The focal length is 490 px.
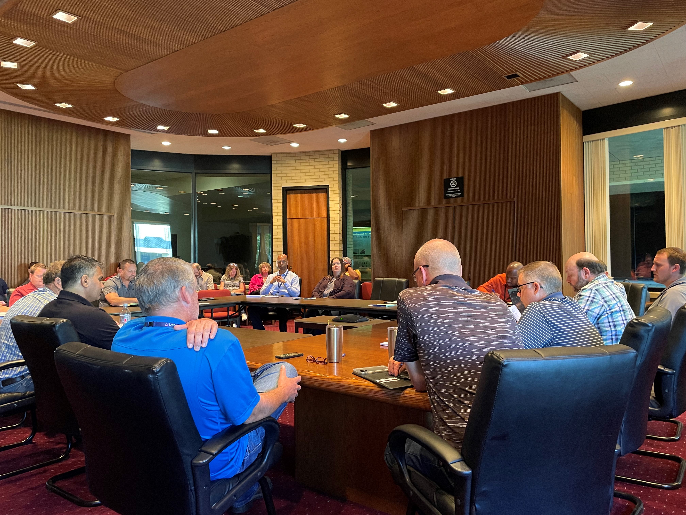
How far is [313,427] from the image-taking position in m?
2.63

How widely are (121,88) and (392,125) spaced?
5044mm

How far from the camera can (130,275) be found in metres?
5.99

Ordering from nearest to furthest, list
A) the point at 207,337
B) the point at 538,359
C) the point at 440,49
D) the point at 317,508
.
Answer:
1. the point at 538,359
2. the point at 207,337
3. the point at 317,508
4. the point at 440,49

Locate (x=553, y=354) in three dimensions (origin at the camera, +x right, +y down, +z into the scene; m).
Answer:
(0.56, 0.26, 1.30)

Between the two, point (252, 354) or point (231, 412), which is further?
point (252, 354)

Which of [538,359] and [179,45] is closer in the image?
[538,359]

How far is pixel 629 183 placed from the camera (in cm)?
811

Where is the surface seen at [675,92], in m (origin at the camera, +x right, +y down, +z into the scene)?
(5.01, -2.48, 7.41)

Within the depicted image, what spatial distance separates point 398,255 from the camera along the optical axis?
9.23 meters

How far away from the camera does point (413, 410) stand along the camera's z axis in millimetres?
2244

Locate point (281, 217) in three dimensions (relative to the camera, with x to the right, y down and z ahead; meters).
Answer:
(-1.42, -0.93, 11.41)

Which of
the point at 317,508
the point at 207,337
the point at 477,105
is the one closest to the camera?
the point at 207,337

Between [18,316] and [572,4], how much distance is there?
4.34 m

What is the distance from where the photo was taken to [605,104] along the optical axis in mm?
8047

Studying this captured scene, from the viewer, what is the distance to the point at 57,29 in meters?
4.12

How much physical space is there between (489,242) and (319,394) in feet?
20.2

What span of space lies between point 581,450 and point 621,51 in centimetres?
466

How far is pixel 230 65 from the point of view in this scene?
4848 millimetres

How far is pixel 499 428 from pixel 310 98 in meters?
5.29

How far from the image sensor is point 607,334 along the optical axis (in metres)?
2.92

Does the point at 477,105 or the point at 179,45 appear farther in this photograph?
the point at 477,105

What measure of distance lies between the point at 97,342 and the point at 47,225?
6.88 meters
